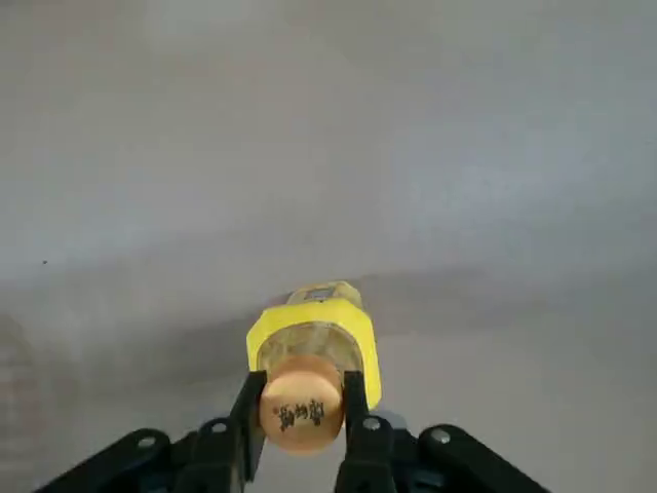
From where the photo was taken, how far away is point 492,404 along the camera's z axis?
15.49 inches

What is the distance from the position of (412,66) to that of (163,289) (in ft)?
1.124

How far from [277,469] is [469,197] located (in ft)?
1.103

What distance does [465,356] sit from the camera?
395mm

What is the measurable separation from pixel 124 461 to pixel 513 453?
40.7 centimetres

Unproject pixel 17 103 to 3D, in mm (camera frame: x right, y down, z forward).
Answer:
(-333, -155, 422)

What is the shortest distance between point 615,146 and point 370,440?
0.428 metres

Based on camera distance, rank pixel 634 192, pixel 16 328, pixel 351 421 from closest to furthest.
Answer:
pixel 351 421 → pixel 634 192 → pixel 16 328

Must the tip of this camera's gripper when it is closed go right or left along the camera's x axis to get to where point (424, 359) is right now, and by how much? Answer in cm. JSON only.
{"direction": "right", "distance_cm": 10.3}

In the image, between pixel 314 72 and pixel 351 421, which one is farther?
pixel 314 72

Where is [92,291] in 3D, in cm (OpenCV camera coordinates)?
(-24.9, 4.5, 41.5)

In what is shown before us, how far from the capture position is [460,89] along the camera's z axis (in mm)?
400

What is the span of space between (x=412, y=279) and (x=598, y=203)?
20.1 cm

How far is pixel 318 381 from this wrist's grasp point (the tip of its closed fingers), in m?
0.026

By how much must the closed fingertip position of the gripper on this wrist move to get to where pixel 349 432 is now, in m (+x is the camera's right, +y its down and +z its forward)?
(0.014, -0.003, -0.045)

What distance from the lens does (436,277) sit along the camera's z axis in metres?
0.398

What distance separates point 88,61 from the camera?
0.419 m

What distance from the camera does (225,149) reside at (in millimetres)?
409

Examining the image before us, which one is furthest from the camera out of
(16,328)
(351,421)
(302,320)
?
(16,328)

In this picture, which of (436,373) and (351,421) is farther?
(436,373)

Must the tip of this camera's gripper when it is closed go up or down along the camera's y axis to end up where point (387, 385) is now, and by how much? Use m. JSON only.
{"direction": "down", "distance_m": 0.083}

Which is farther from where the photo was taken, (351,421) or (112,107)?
(112,107)

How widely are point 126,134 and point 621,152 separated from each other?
50.5 centimetres

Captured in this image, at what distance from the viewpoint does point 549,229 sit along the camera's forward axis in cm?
39.4

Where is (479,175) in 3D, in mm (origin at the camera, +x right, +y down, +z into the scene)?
(151, -73, 398)

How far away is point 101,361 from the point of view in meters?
0.414

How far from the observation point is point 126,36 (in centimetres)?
41.7
